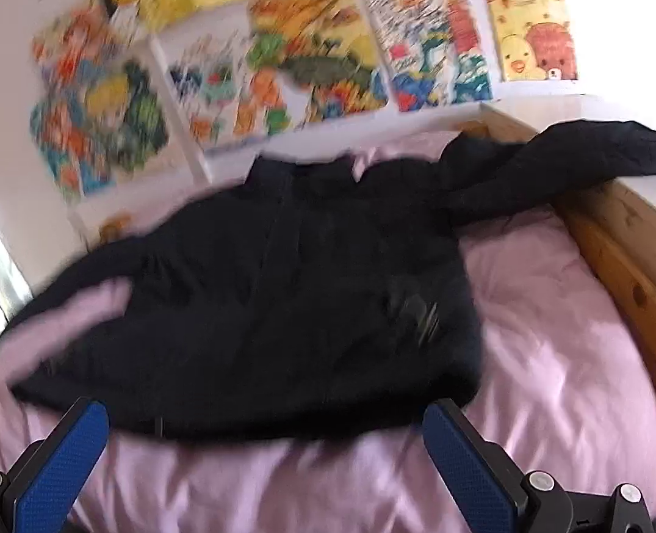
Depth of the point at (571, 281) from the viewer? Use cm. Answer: 38.7 centimeters
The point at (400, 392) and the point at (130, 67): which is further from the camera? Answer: The point at (130, 67)
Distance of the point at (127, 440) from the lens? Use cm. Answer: 29.1 centimeters
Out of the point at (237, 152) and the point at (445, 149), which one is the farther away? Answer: The point at (237, 152)
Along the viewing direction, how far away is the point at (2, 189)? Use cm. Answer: 99.1 centimeters
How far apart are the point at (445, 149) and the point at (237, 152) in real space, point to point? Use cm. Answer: 58.6 centimeters
